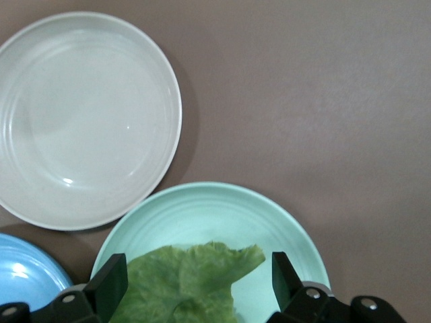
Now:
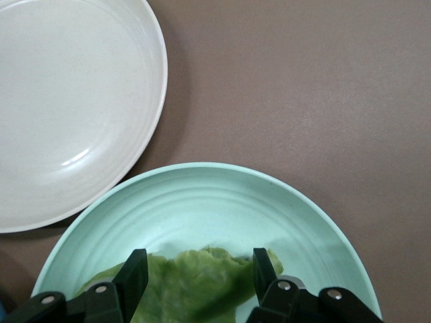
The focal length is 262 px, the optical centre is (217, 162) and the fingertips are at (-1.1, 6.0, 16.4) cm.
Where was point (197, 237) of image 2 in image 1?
[204, 233]
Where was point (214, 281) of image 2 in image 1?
[215, 266]
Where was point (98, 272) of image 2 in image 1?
[134, 258]
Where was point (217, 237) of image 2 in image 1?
[219, 234]
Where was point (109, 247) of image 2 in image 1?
[141, 240]
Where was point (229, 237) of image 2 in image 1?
[227, 234]
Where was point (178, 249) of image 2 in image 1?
[190, 242]
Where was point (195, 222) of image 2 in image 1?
[203, 223]
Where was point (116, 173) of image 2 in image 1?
[145, 187]
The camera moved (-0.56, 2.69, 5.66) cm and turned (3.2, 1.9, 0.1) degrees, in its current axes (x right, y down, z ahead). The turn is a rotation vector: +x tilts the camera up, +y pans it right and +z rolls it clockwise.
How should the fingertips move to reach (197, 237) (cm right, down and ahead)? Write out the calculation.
Same point in image 1: (204, 233)
Lens distortion: small, but the shift is too small to rely on once the turn is undone
Depth by eye ~ 16.1 cm
Right of the camera = (x - centre x) * depth / focal length = (197 - 217) * 16.1 / 262 = -1.2 cm
Down from the camera = (y - centre y) * depth / focal length = (237 - 162) * 16.1 / 262 = 4.6 cm
From the fingertips = (right, down, depth) - fingertips = (-1.2, 4.6, 16.1) - (-1.1, 6.0, 16.4) = (-0.1, -1.4, -0.3) cm
Between the fingers? maybe
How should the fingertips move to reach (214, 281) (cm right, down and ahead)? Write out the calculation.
Same point in image 1: (215, 266)
Lens distortion: small
Corrected for the turn = (215, 266) rotated by (-3.2, -1.9, -0.1) degrees = (206, 283)
Parallax in x = 206 - 214 = -8 px, too small to triangulate
Depth by eye ~ 14.5 cm
Right of the camera = (x - centre x) * depth / focal length = (214 - 217) * 14.5 / 262 = -0.2 cm
Down from the camera = (y - centre y) * depth / focal length = (281 - 162) * 14.5 / 262 = 6.6 cm
From the fingertips = (right, down, depth) - fingertips = (-0.2, 6.6, 14.5) - (-1.1, 6.0, 16.4) = (0.9, 0.6, -1.9) cm
Between the fingers? yes
